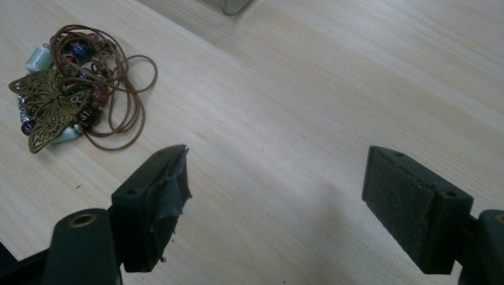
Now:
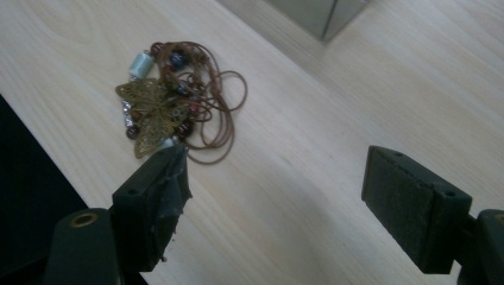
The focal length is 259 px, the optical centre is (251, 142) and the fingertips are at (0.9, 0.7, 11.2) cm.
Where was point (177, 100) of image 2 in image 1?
[76, 86]
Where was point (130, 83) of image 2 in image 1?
[25, 77]
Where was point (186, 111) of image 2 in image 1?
[86, 96]
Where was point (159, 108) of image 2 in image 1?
[57, 97]
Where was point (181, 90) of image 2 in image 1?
[82, 78]
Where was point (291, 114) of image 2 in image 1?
[204, 89]
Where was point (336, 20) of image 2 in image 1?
out of view
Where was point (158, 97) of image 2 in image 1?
[55, 87]
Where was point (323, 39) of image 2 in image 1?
[230, 14]
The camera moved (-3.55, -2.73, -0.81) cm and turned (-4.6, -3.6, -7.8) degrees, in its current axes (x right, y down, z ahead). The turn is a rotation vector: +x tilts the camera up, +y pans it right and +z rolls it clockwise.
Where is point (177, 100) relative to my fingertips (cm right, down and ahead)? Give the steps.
In image 1: (76, 86)
Lens distortion: small
With the camera's turn undone = (76, 86) rotated by (4.6, 3.6, 7.8) degrees = (105, 44)
Parallax in x = 105 - 177 = -72 px
Pixels from centre = 105 - 251 = -146 px
Depth = (focal length * move right - pixels from centre * move ahead) / parallax = (259 * (-3.55) - (-146) * (-0.81)) / (-72) = (-919.45 - 118.26) / (-72) = -1037.71 / (-72) = 14.4 cm
Right of the camera = (x - centre x) * depth / focal length = (177 - 251) * 14.4 / 259 = -4.1 cm
Down from the camera = (y - centre y) * depth / focal length = (100 - 142) * 14.4 / 259 = -2.3 cm
Offset = (right, down, depth) - fingertips = (-4.1, -2.3, 14.4) - (0.9, 0.7, 11.2) = (-5.0, -3.0, 3.2) cm
If I closed now, would that point be between the fingertips? no
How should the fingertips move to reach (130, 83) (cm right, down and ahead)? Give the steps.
In image 1: (25, 77)
Lens distortion: small
With the camera's turn undone = (25, 77) rotated by (4.6, 3.6, 7.8) degrees = (58, 30)
Parallax in x = 58 - 130 = -72 px
Pixels from centre = 58 - 251 = -193 px
Depth = (focal length * move right - pixels from centre * move ahead) / parallax = (259 * (-3.55) - (-193) * (-0.81)) / (-72) = (-919.45 - 156.33) / (-72) = -1075.78 / (-72) = 14.9 cm
Right of the camera = (x - centre x) * depth / focal length = (130 - 251) * 14.9 / 259 = -7.0 cm
Down from the camera = (y - centre y) * depth / focal length = (83 - 142) * 14.9 / 259 = -3.4 cm
Offset = (right, down, depth) - fingertips = (-7.0, -3.4, 14.9) - (0.9, 0.7, 11.2) = (-7.9, -4.1, 3.7) cm
If I closed now, would that point be between the fingertips? no
